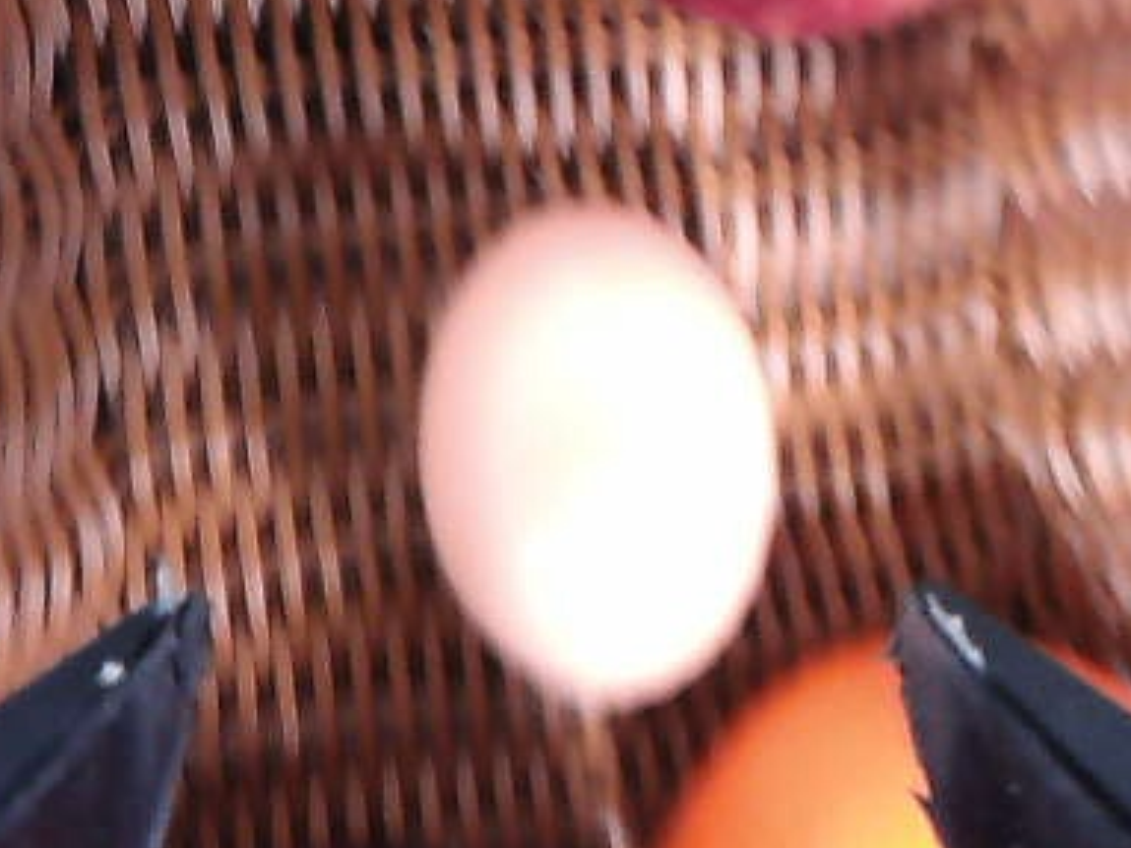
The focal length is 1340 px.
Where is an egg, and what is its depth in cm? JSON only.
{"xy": [595, 388], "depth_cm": 14.9}
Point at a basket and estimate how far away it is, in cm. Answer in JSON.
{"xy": [31, 231], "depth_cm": 17.2}
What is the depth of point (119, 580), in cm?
18.2
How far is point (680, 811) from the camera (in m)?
0.169
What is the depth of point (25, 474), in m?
0.167
